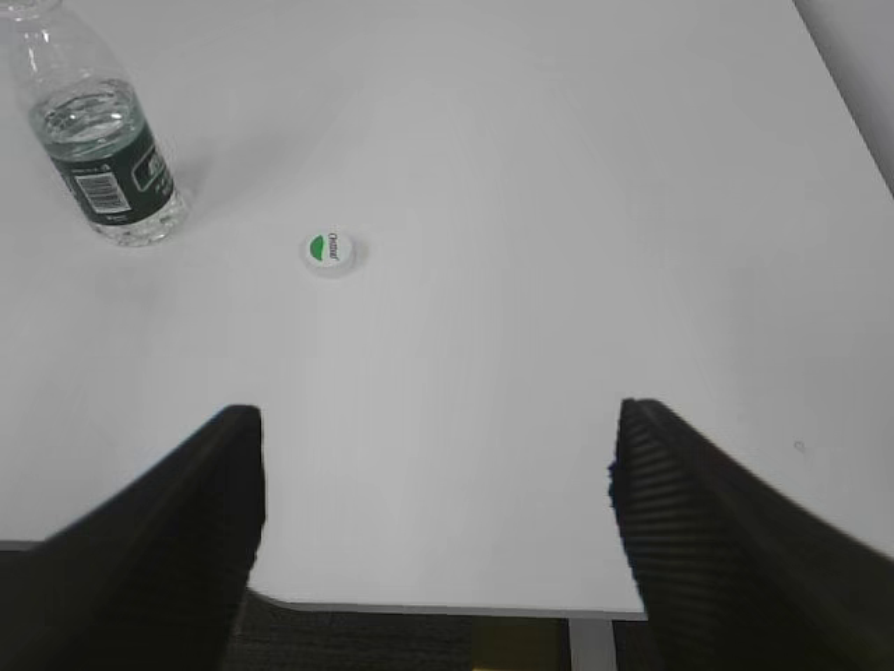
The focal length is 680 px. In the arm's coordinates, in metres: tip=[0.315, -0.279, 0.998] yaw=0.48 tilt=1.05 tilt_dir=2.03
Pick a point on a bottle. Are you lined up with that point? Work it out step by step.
Bottle: pixel (78, 101)
Where the gripper would land if lowered vertically: (419, 668)
Error right in the image ≈ -0.179 m
Error up in the image ≈ 0.253 m
Image right, in the arm's axes = (cos(yaw), sin(yaw)) = (cos(0.48), sin(0.48)) = (0.887, 0.462)
Image up, in the arm's axes = (-sin(yaw), cos(yaw)) = (-0.462, 0.887)
Move = error right × image right + error up × image up = -0.179 × (0.887, 0.462) + 0.253 × (-0.462, 0.887) = (-0.276, 0.142) m
New position = tip + move = (0.315, -0.279) + (-0.276, 0.142) = (0.039, -0.137) m
Distance to move = √((-0.276)² + 0.142²) = 0.310 m
Lined up (within 0.02 m)? 0.310 ≥ 0.02, so no
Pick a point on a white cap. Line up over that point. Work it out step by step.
White cap: pixel (327, 252)
Where the gripper would land if lowered vertically: (419, 668)
Error right in the image ≈ -0.058 m
Error up in the image ≈ 0.232 m
Image right, in the arm's axes = (cos(yaw), sin(yaw)) = (cos(0.48), sin(0.48)) = (0.887, 0.462)
Image up, in the arm's axes = (-sin(yaw), cos(yaw)) = (-0.462, 0.887)
Move = error right × image right + error up × image up = -0.058 × (0.887, 0.462) + 0.232 × (-0.462, 0.887) = (-0.159, 0.179) m
New position = tip + move = (0.315, -0.279) + (-0.159, 0.179) = (0.156, -0.100) m
Distance to move = √((-0.159)² + 0.179²) = 0.239 m
Already lined up (within 0.02 m)? 0.239 ≥ 0.02, so no
